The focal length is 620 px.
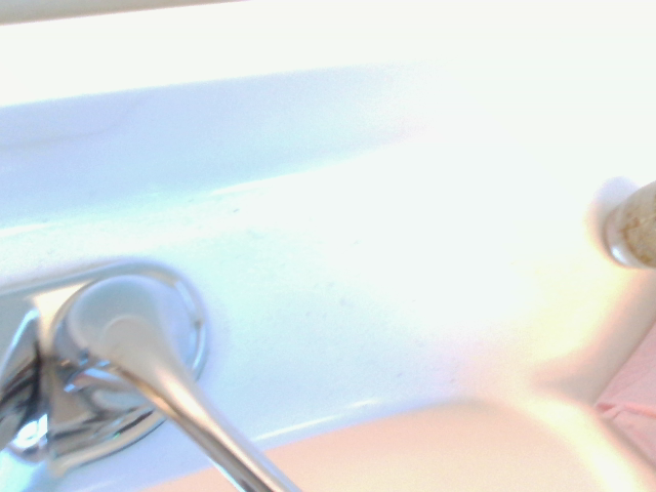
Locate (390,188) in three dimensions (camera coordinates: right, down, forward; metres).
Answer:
(0.024, -0.020, 0.242)

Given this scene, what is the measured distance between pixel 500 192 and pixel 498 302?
1.79 inches

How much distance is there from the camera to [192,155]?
22.0 cm

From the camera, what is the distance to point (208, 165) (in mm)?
223

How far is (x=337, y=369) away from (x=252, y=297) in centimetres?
4.2

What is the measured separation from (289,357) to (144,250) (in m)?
0.065

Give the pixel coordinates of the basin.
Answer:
(461,451)

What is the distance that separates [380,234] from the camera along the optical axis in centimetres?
24.0

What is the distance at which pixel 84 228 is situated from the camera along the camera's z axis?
0.692ft

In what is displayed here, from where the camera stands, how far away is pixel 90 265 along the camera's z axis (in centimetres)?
21.0

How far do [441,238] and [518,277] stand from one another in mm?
38

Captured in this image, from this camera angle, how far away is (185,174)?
0.725ft

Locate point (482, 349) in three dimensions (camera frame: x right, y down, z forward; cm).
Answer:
(6.1, 4.4, 25.0)

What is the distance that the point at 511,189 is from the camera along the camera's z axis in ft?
0.845

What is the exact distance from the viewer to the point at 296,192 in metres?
0.232
